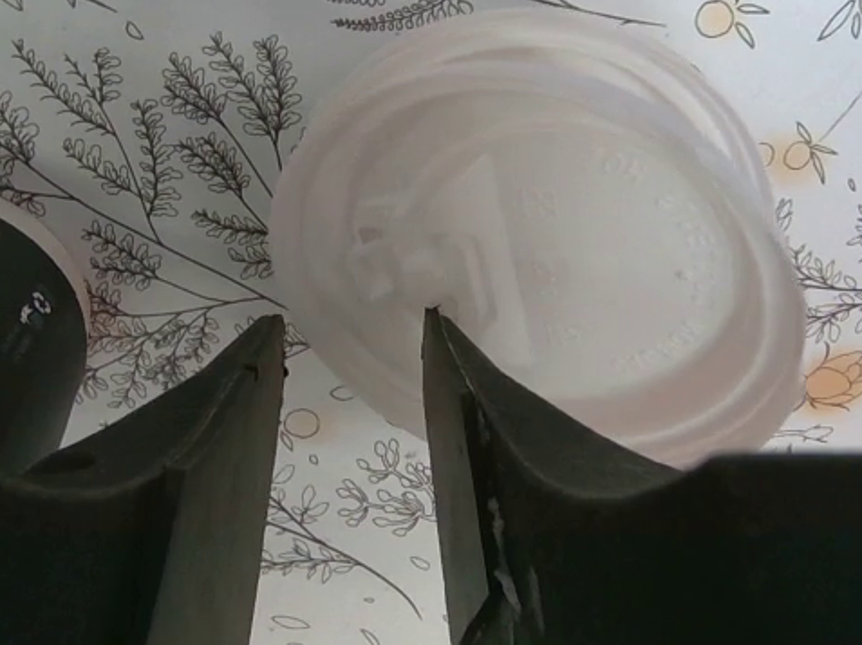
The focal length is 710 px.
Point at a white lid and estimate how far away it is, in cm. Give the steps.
Position in the image: (544, 203)
Edge pixels: (271, 218), (792, 274)
Size in pixels = √((792 - 271)² + (274 - 218)²) = 524 px
Actual size ≈ 12.4 cm
Depth = focal length × actual size / size in pixels = 710 × 12.4 / 524 = 16.8 cm
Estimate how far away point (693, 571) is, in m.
0.037
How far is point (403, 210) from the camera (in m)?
0.158
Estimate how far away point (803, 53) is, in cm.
15.6
